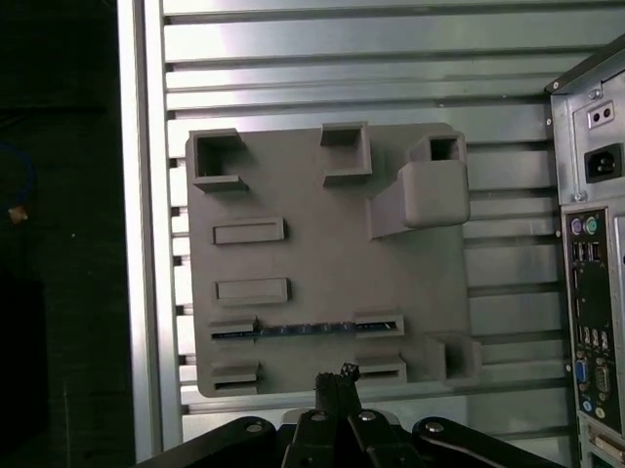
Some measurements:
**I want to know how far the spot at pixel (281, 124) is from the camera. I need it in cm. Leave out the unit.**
31.6

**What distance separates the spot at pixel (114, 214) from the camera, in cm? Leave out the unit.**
110.7

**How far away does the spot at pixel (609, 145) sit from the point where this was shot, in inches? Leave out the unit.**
10.8

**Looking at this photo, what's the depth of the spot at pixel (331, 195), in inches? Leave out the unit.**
12.1

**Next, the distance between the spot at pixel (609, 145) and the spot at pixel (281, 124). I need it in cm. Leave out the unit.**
24.3

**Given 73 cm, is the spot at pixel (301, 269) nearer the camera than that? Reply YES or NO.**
YES.

